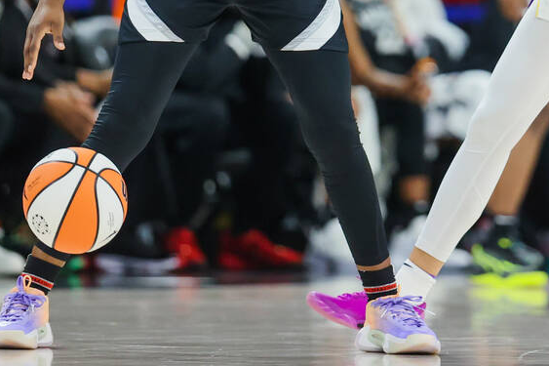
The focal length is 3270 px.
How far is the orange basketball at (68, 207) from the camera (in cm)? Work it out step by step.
Endpoints: (74, 147), (74, 254)
Actual size ~ 29.1 cm
Size in the image = 254 - 147 = 107 px
Depth = focal length * actual size / size in the image = 3270 * 29.1 / 107 = 889.3 cm
